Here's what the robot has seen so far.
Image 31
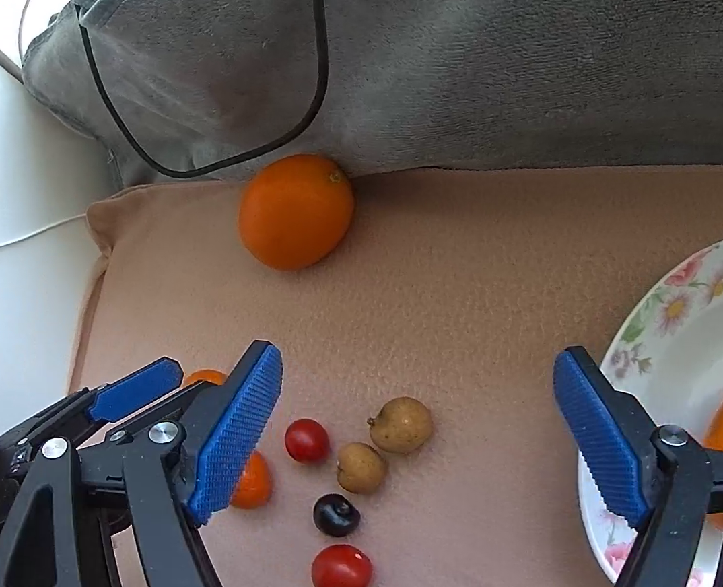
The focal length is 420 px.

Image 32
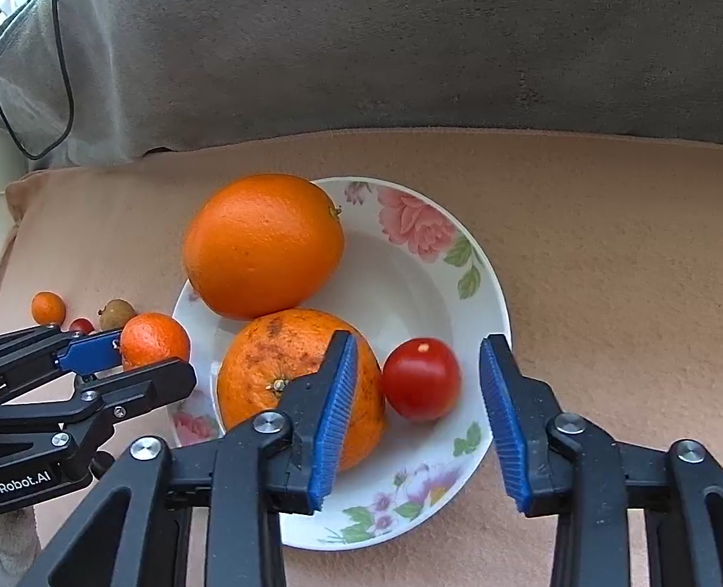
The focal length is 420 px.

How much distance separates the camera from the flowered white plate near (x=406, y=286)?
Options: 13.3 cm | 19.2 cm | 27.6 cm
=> 19.2 cm
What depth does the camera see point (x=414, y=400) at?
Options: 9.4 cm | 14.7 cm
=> 14.7 cm
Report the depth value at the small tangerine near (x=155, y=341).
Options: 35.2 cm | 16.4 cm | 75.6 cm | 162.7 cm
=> 16.4 cm
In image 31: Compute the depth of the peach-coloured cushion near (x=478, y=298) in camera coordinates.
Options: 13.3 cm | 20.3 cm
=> 20.3 cm
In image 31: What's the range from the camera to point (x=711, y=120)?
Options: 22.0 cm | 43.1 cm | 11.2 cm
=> 11.2 cm
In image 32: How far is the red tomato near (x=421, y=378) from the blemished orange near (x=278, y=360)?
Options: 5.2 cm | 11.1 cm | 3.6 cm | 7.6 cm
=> 5.2 cm
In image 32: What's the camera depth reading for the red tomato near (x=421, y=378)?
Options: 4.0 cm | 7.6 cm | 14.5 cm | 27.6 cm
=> 14.5 cm
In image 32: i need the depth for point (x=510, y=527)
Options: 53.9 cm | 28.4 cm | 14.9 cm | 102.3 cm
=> 14.9 cm
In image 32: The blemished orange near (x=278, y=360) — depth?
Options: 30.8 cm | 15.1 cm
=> 15.1 cm
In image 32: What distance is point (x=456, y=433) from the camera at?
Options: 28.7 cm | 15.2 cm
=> 15.2 cm
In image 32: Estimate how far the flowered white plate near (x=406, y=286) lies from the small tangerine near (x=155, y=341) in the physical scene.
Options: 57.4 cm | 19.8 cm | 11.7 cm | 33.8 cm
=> 11.7 cm
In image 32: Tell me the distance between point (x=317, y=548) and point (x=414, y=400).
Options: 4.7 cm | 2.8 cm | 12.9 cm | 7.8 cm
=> 7.8 cm
